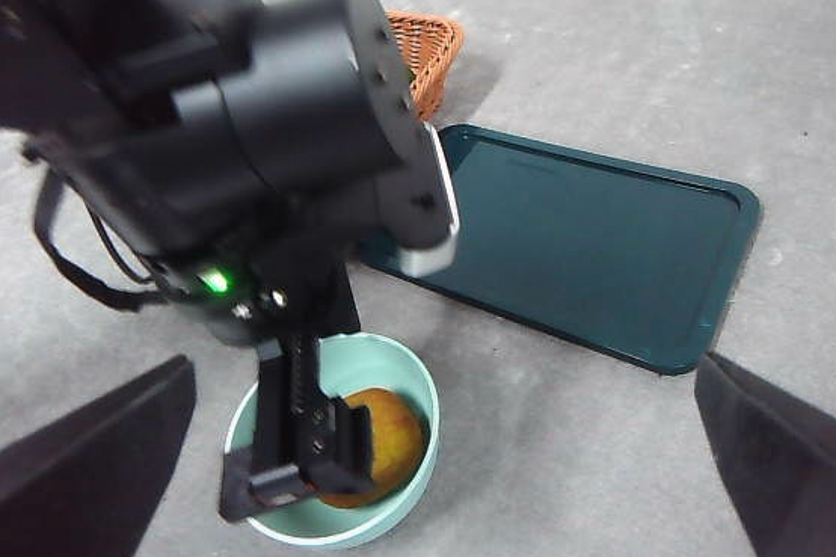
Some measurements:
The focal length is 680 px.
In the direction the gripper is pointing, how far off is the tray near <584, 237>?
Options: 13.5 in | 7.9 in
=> 13.5 in
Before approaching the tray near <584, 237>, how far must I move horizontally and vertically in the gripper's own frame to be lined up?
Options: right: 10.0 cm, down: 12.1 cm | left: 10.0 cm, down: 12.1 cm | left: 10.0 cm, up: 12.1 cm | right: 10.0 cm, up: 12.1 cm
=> right: 10.0 cm, down: 12.1 cm
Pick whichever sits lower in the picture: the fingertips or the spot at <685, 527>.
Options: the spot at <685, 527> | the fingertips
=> the spot at <685, 527>
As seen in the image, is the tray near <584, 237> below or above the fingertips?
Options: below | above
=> above
